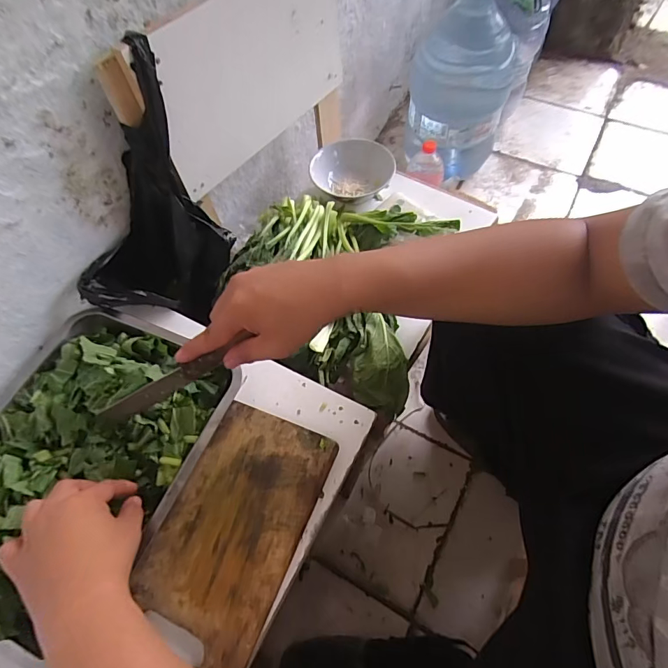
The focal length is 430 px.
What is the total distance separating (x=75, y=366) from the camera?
1.661 feet

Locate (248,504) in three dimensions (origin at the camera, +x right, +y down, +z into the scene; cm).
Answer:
(-9.3, 18.4, 46.8)

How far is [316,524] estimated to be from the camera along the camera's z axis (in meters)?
0.475

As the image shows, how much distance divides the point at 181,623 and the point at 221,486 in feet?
0.423

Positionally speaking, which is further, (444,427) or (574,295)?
(444,427)

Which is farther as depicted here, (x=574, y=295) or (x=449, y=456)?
(x=449, y=456)

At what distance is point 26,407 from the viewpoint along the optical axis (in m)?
0.503

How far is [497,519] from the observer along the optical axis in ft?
2.511

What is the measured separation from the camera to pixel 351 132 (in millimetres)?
1120

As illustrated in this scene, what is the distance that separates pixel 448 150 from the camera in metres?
1.055

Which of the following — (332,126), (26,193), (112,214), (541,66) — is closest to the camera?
(26,193)

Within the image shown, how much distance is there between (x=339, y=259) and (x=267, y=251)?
30.9 cm

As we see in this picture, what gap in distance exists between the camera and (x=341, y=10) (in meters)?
0.817

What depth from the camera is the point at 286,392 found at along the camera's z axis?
0.554 meters

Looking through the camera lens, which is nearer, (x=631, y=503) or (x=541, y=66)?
(x=631, y=503)

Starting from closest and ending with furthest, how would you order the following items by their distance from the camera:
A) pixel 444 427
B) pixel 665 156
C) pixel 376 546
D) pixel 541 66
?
pixel 376 546
pixel 444 427
pixel 665 156
pixel 541 66

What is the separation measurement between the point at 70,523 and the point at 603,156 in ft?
4.625

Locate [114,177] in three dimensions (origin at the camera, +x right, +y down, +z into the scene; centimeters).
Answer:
(-28.3, -20.2, 55.8)

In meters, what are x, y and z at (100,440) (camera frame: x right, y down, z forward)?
(-0.262, 0.119, 0.484)

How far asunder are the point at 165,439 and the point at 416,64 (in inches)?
36.90

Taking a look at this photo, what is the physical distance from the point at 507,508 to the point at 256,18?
85.1 centimetres

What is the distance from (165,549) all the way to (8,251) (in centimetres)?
37.1

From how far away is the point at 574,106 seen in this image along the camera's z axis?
4.222 feet
